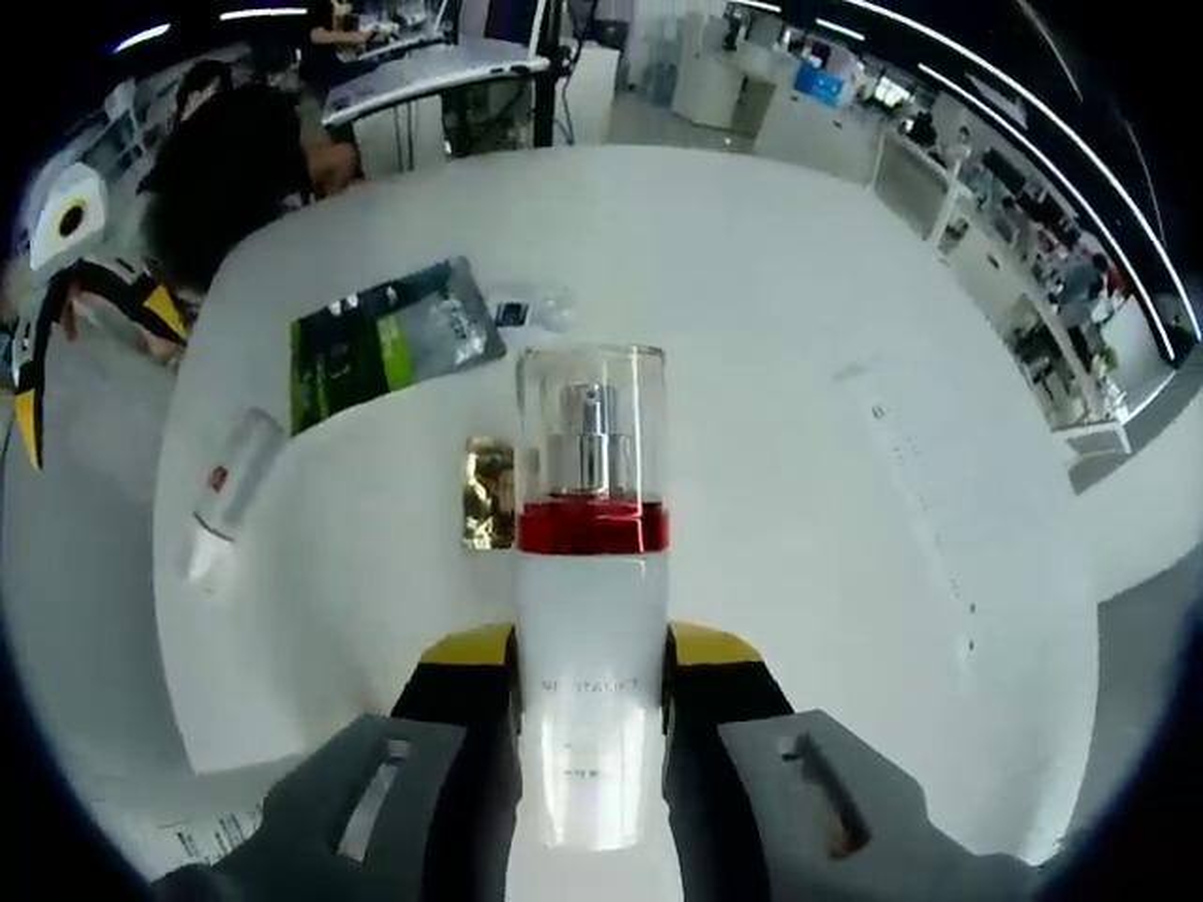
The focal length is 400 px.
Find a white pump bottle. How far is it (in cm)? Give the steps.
Position in the image: (593, 564)
Edge pixels: (517, 598), (666, 598)
Size in pixels = 666 − 517 = 149 px
Physical size ≈ 3.5 cm
Distance from the camera = focal length × physical size / size in pixels = 400 × 3.5 / 149 = 9.4 cm
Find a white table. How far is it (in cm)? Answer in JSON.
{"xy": [790, 320], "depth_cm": 30.8}
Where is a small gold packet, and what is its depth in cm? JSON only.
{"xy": [491, 493], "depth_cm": 21.2}
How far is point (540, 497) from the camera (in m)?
0.089
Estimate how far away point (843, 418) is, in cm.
26.8
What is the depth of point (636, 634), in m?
0.087
